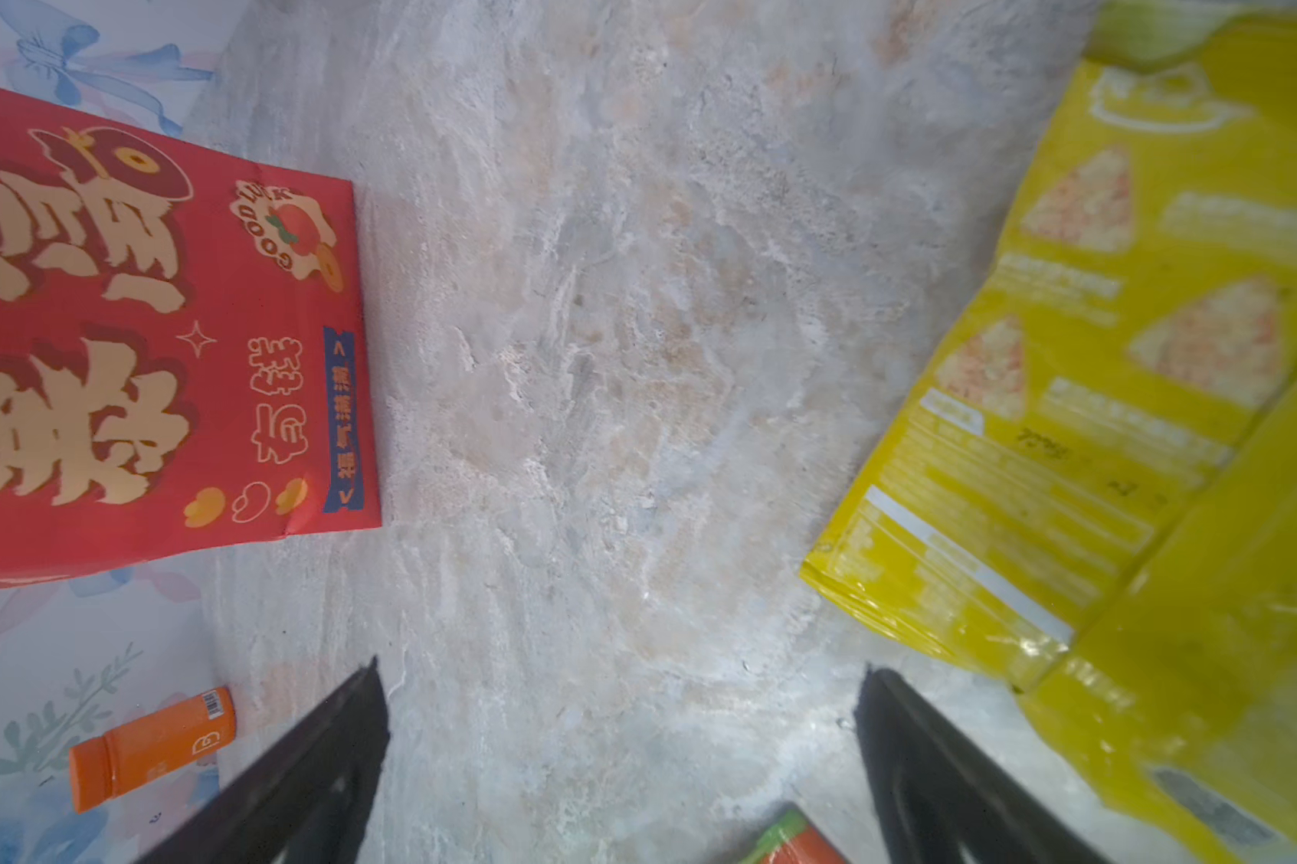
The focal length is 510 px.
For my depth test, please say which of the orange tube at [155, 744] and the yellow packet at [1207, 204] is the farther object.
orange tube

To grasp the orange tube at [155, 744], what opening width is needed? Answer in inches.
2.1

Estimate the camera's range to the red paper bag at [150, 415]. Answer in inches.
8.5

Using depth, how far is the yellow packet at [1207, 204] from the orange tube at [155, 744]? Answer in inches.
28.2

